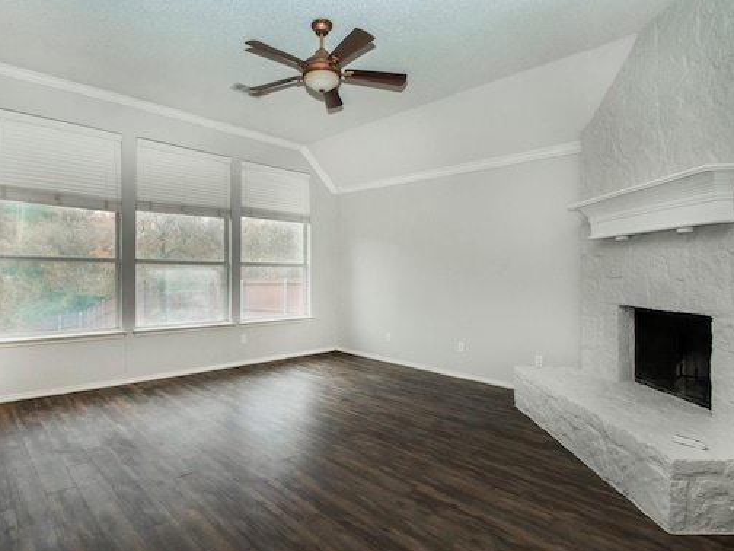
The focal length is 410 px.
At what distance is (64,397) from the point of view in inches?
158

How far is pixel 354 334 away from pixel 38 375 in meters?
4.05

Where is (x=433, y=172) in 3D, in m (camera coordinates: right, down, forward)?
(0.87, -1.37, 5.56)

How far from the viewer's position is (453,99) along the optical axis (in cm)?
452

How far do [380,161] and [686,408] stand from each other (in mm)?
4322

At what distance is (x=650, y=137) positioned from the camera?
328 cm

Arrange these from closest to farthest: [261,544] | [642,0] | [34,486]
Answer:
[261,544] < [34,486] < [642,0]

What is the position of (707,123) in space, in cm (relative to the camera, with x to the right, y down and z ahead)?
(218, -98, 279)

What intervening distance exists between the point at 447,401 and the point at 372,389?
2.77ft

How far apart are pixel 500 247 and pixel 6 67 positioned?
17.7 feet

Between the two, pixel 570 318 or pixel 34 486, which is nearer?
pixel 34 486

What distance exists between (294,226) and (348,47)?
3975 millimetres

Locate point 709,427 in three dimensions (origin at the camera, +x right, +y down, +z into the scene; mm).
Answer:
(2052, 914, 2603)

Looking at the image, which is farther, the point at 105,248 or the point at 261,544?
the point at 105,248

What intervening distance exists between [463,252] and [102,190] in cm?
426

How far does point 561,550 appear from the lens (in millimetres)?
2003

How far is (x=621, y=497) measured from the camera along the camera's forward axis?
8.17 ft

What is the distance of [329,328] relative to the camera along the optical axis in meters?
6.75

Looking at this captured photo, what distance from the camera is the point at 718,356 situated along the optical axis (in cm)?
272

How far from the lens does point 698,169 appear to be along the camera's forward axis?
99.7 inches

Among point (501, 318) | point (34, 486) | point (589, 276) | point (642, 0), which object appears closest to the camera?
point (34, 486)

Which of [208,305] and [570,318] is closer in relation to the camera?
[570,318]

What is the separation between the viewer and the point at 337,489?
2.49 meters
